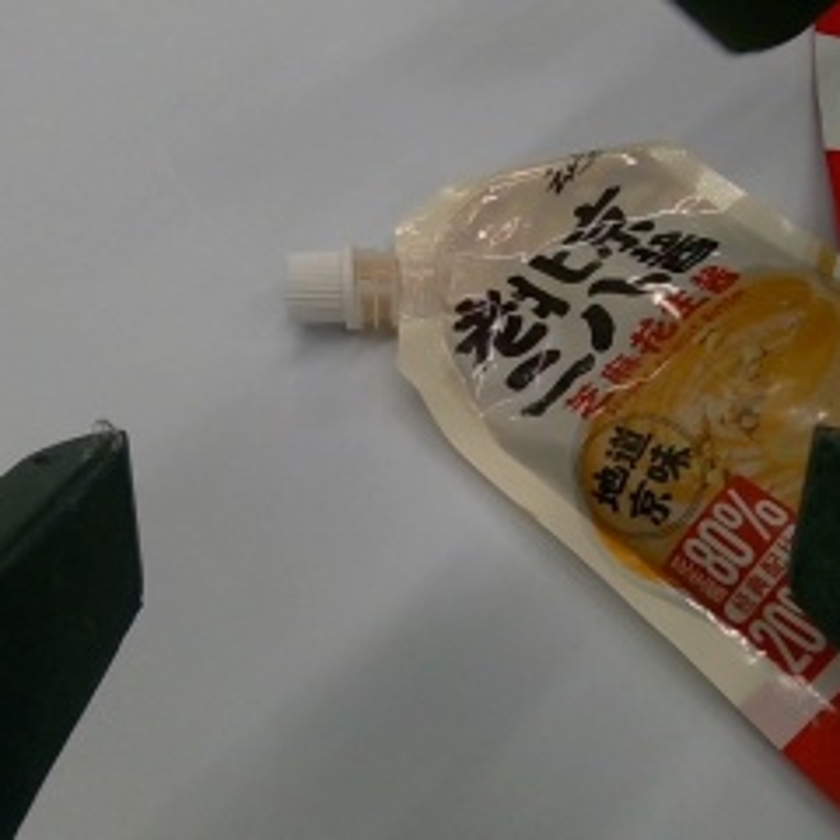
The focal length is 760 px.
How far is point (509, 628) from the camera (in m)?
0.145
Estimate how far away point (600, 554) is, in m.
0.147
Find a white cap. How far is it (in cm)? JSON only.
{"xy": [341, 281], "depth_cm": 17.9}
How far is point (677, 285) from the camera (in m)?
0.163
